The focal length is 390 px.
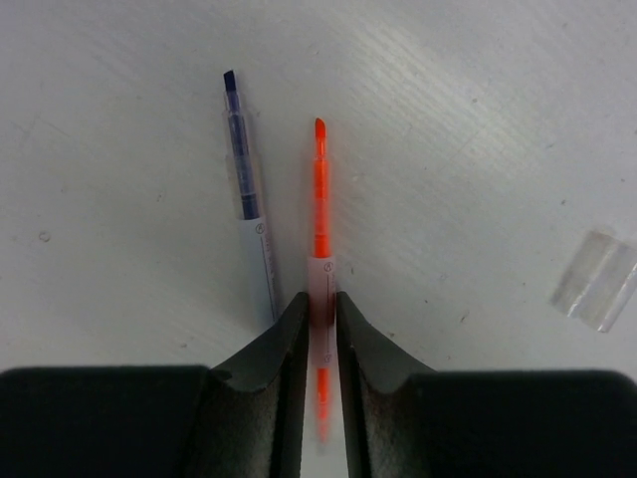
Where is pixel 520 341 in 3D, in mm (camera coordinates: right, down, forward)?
(80, 40, 161)

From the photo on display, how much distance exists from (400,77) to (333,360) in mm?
109

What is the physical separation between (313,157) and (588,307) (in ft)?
0.409

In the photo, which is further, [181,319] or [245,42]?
[181,319]

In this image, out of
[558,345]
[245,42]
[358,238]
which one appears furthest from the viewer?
[558,345]

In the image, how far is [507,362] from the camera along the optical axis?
165 mm

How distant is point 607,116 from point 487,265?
0.062 meters

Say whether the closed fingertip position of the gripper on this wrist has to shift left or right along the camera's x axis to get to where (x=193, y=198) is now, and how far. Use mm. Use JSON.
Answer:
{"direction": "left", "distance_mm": 44}

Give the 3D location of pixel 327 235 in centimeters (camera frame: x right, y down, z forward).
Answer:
(0.1, -0.3, 13.8)

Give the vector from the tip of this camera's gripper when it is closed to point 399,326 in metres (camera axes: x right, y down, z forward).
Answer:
(0.031, 0.014, 0.007)

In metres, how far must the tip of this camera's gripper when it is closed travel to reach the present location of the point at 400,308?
0.031

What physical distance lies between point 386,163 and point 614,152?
7.7cm

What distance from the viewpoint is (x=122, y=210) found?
0.134 metres

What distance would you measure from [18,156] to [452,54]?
0.141 m

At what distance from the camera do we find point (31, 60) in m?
0.115

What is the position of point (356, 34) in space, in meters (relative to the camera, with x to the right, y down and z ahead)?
(0.009, -0.062, 0.114)

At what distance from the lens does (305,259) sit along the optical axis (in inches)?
5.64

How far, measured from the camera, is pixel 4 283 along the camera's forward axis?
0.144 metres

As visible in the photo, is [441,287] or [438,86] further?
[441,287]

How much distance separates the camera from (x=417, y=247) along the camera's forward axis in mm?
142

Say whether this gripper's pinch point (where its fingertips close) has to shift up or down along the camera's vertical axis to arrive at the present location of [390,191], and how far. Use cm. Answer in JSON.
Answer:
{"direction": "up", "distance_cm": 3.6}

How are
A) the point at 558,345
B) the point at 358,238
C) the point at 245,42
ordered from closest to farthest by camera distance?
the point at 245,42, the point at 358,238, the point at 558,345

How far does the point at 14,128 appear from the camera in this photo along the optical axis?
0.122 meters

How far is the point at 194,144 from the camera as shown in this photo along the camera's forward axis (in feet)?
0.412

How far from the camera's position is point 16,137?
0.123 meters

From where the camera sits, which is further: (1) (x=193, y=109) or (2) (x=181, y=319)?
(2) (x=181, y=319)

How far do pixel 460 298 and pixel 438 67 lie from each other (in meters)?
0.084
